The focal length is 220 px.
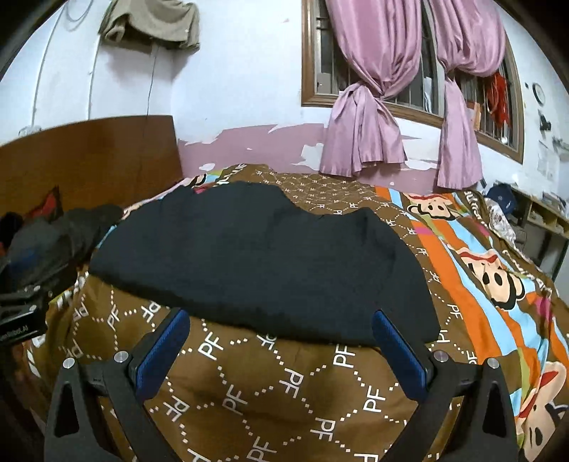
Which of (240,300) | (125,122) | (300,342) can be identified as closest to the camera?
(240,300)

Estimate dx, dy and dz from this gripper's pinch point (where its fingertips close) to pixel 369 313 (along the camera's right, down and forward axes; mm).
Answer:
(100, 40, 99)

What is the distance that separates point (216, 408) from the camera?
0.19 meters

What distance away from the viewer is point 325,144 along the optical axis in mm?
1151

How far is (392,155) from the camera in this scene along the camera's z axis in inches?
41.35

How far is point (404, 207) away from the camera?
912 mm

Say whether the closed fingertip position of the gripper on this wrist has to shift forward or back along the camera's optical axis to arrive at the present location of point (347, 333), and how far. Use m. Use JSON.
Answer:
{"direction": "forward", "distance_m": 0.099}

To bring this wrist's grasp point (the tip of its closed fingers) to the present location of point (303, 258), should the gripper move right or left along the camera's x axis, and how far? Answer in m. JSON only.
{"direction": "right", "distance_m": 0.026}

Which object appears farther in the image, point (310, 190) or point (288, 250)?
point (310, 190)

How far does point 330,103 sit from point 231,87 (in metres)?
0.64

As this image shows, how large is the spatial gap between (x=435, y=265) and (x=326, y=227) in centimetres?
28.0

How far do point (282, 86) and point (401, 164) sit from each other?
86.6 cm

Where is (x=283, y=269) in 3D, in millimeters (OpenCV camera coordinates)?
(2, 25, 251)

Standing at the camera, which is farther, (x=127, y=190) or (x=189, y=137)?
(x=189, y=137)

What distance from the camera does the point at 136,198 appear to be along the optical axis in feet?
3.30

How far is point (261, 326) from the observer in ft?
0.80

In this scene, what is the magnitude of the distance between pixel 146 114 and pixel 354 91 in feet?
4.05

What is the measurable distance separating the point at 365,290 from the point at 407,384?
0.623 feet

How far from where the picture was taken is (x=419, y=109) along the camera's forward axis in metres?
0.98

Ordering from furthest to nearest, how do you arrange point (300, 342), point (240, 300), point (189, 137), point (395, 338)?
point (189, 137) > point (300, 342) > point (240, 300) > point (395, 338)

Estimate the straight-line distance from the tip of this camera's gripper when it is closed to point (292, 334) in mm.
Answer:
132

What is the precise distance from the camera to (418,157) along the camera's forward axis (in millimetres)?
1074

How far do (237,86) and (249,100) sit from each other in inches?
5.27

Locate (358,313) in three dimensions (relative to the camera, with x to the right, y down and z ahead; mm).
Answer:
(87, 75, 229)

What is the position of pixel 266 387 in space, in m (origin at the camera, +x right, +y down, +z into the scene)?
(-0.018, 0.166, 0.220)

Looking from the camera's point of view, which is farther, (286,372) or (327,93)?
(327,93)

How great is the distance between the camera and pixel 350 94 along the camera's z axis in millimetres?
990
